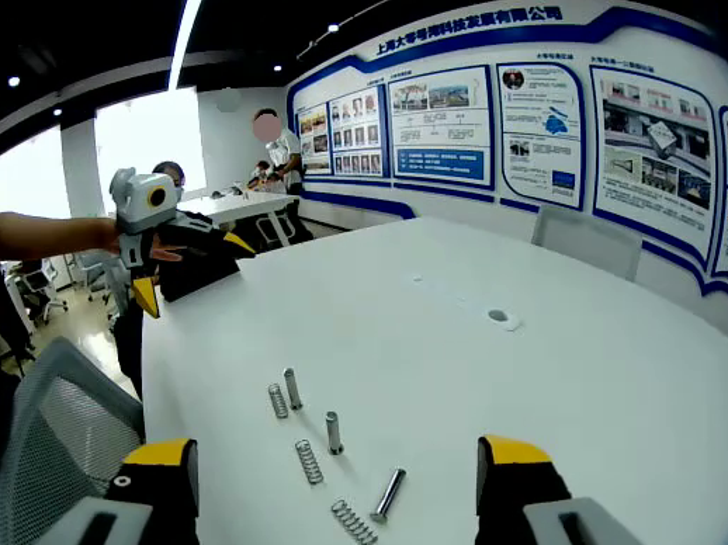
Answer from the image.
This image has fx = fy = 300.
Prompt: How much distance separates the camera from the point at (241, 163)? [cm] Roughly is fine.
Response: 432

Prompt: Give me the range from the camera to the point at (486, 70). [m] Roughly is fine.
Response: 1.81

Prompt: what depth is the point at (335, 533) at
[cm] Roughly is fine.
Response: 18

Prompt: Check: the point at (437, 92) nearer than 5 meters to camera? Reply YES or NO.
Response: YES

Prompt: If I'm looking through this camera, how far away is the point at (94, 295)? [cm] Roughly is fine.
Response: 259

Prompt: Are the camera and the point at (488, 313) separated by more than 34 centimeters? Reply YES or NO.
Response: YES

